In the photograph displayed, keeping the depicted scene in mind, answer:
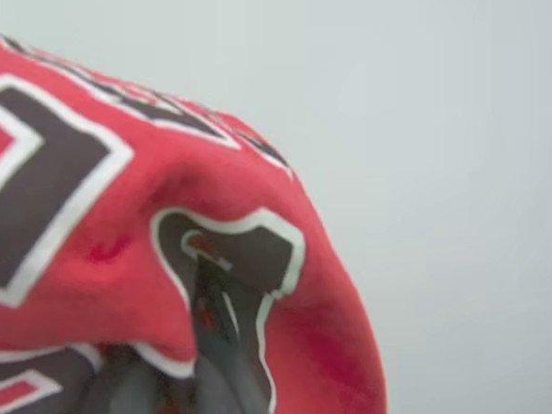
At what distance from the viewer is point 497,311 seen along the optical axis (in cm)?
57.2

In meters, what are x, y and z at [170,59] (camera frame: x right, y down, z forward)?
(-0.152, -0.210, 0.649)

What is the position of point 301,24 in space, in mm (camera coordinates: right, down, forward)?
(26, -216, 575)

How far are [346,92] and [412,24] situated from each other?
9.5 centimetres

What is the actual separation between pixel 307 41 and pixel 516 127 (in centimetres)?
24.3

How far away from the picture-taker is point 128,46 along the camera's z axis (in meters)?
0.670

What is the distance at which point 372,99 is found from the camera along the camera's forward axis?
1.857 ft

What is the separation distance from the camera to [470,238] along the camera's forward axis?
1.851 ft

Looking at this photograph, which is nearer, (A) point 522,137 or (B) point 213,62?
(A) point 522,137

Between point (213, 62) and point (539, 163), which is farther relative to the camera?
point (213, 62)

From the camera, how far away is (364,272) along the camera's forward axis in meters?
0.618

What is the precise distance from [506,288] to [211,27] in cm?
48.0

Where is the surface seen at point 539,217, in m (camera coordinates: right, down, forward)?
(0.271, 0.013, 0.534)

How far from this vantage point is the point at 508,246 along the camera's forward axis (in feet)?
1.813

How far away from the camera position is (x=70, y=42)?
2.326ft

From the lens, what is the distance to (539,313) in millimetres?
556

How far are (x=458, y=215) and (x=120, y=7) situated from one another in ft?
1.763

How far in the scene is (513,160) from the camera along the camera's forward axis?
1.738 ft

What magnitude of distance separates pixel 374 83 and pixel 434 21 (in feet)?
0.271

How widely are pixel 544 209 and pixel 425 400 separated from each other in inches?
11.21

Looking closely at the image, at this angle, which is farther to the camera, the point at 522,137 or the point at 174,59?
the point at 174,59
